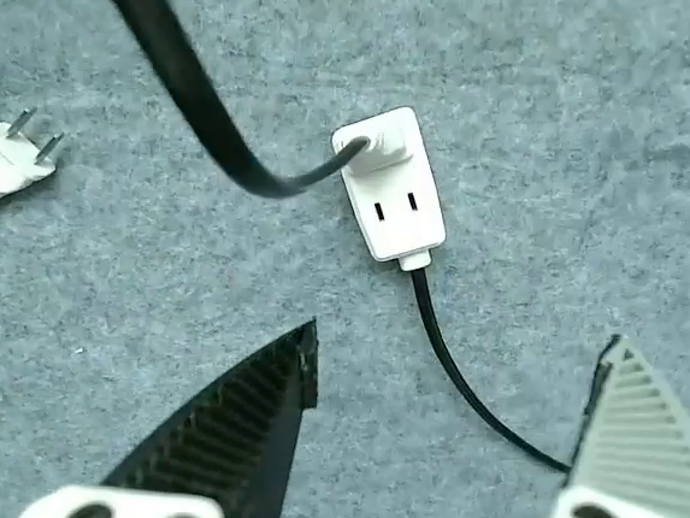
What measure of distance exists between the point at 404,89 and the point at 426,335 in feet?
0.320

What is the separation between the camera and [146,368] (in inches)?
9.10

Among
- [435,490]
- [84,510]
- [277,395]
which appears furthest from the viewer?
[435,490]

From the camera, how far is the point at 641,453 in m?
0.087

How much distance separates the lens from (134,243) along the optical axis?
0.705ft

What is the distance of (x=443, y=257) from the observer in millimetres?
214

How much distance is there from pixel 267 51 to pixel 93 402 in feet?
0.541

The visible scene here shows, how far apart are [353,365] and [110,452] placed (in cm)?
11.8

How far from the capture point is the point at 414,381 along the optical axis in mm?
231

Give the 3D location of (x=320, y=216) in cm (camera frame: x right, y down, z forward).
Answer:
(-0.9, -1.7, 21.0)

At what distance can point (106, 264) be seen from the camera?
21.8 cm

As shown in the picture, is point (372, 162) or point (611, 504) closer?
point (611, 504)

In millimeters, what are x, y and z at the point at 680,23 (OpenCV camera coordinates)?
(116, -81, 187)

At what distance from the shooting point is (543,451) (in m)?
0.240

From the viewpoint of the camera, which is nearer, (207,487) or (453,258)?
(207,487)

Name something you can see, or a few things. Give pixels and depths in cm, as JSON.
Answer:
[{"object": "white plug", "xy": [376, 142], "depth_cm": 17.1}, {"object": "white outlet socket", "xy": [393, 207], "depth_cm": 19.1}]

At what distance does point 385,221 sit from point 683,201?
0.114m

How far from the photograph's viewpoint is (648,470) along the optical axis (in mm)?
83
